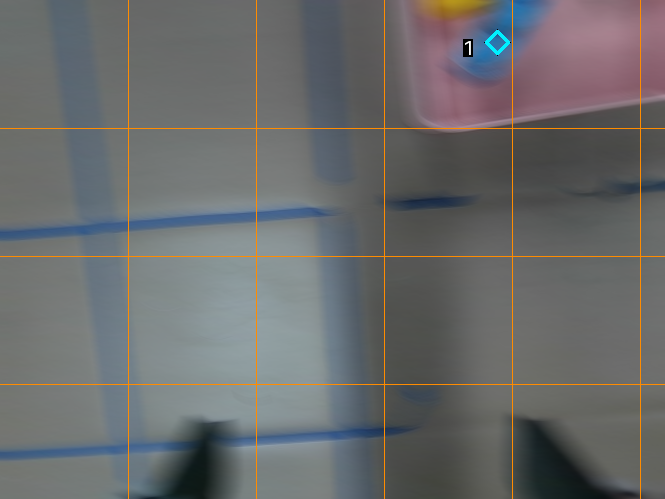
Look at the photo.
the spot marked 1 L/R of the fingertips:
right
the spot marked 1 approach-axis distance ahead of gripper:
266 millimetres
